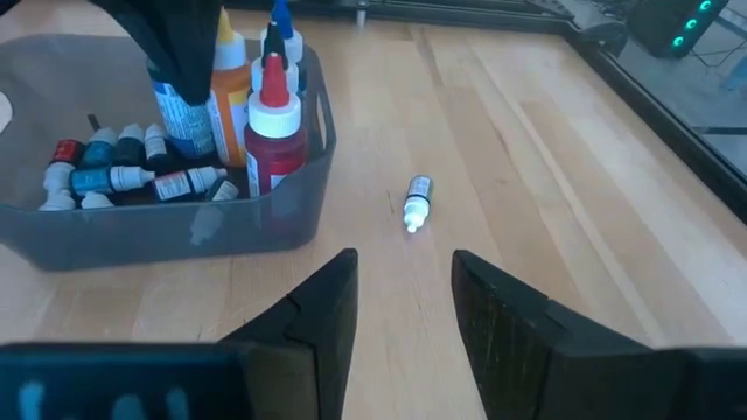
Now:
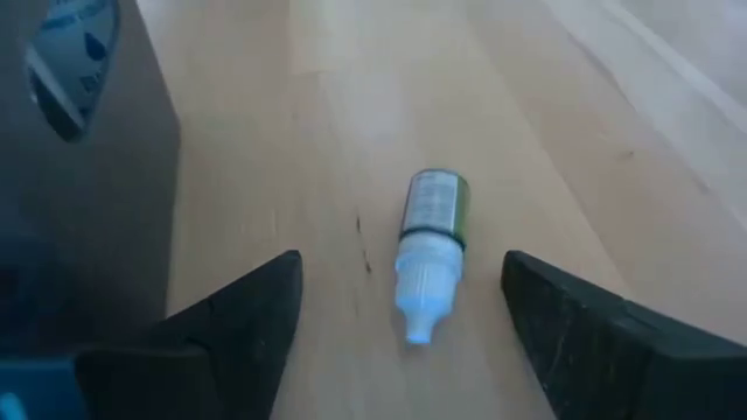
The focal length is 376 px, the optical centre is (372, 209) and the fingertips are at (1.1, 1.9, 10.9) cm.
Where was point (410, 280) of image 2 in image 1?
[409, 212]
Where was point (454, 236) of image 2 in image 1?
[426, 198]
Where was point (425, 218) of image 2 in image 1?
[417, 192]
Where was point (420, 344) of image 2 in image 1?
[412, 234]
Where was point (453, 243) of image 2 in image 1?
[425, 200]
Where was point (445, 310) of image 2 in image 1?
[420, 224]
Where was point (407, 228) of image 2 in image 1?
[410, 195]
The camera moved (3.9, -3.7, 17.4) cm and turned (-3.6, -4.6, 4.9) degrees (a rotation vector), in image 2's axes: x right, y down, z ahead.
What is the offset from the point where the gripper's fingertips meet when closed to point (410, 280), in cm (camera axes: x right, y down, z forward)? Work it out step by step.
Same point in image 1: (409, 212)
Lens distortion: small
Without the rotation = (409, 212) rotated by (3.6, 4.6, -4.9) degrees = (439, 184)
Disparity in y = 184 - 280 = -96 px
Pixels from centre = 184 - 209 = -25 px
Depth = (focal length * move down - pixels from centre * move ahead) / disparity = (376 * (-3.7) - (-25) * 17.4) / (-96) = (-1391.2 - (-435)) / (-96) = -956.2 / (-96) = 10.0 cm
Right of the camera = (x - centre x) * depth / focal length = (410 - 372) * 10.0 / 376 = 1.0 cm
Down from the camera = (y - centre y) * depth / focal length = (280 - 209) * 10.0 / 376 = 1.9 cm
Offset = (right, down, depth) - fingertips = (1.0, 1.9, 10.0) - (1.1, 1.9, 10.9) = (-0.1, 0.0, -0.9) cm
Between the fingers? yes
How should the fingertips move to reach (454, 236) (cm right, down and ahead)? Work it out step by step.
Same point in image 1: (426, 198)
Lens distortion: small
Without the rotation = (426, 198) rotated by (3.6, 4.6, -4.9) degrees = (455, 168)
Disparity in y = 168 - 236 = -68 px
Pixels from centre = 168 - 209 = -41 px
Depth = (focal length * move down - pixels from centre * move ahead) / disparity = (376 * (-3.7) - (-41) * 17.4) / (-68) = (-1391.2 - (-713.4)) / (-68) = -677.8 / (-68) = 10.0 cm
Right of the camera = (x - centre x) * depth / focal length = (454 - 372) * 10.0 / 376 = 2.2 cm
Down from the camera = (y - centre y) * depth / focal length = (236 - 209) * 10.0 / 376 = 0.7 cm
Offset = (right, down, depth) - fingertips = (2.2, 0.7, 10.0) - (1.1, 1.9, 10.9) = (1.1, -1.2, -0.9) cm
Between the fingers? maybe
